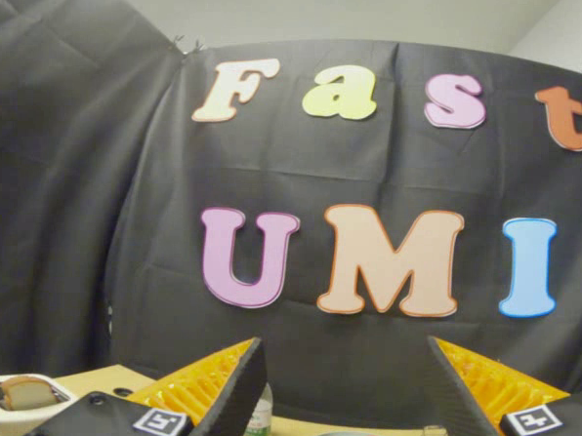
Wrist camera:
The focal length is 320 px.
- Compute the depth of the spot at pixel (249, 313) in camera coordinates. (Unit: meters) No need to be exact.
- 0.83 meters
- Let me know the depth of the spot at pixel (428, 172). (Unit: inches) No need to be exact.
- 31 inches
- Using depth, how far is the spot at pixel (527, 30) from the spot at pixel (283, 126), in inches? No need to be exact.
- 89 inches
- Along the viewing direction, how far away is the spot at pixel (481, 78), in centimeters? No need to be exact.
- 84 centimeters
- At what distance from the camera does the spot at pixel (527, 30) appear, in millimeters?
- 1515 millimeters
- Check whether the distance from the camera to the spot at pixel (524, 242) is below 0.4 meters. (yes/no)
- No
